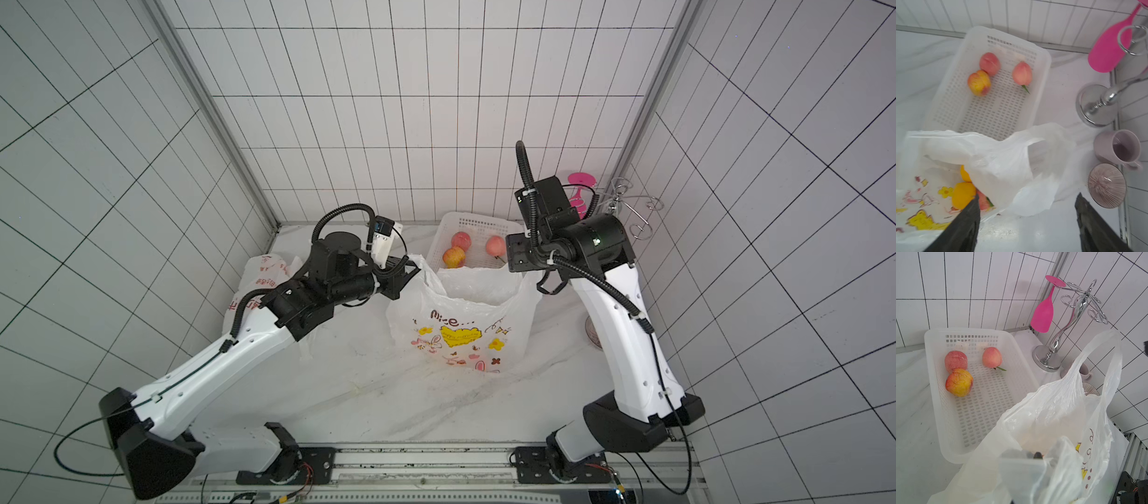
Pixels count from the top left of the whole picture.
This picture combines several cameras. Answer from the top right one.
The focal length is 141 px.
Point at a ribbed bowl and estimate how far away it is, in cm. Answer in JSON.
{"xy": [1107, 185], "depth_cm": 42.4}
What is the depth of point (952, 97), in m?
0.418
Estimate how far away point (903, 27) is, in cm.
53.5
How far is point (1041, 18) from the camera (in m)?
0.468
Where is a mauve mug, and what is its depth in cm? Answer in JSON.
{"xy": [1119, 148], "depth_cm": 43.6}
